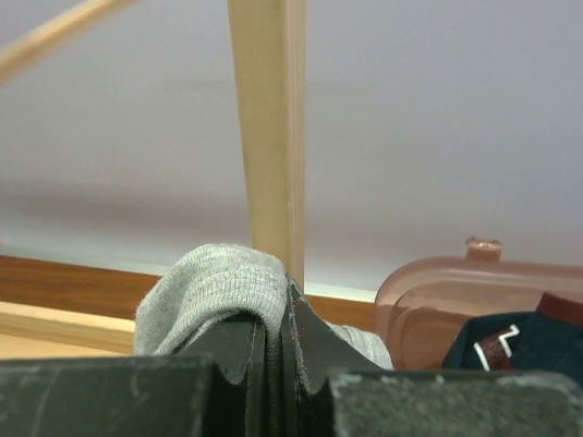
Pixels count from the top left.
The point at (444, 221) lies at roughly 52 cm from the camera.
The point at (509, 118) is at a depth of 43 cm.
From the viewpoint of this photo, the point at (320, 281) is 61 cm away.
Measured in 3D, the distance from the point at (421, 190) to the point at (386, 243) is 9 cm.
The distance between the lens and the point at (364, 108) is 46 cm.
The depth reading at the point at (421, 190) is 50 cm.
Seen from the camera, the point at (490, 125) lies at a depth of 44 cm.
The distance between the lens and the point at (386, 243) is 56 cm.
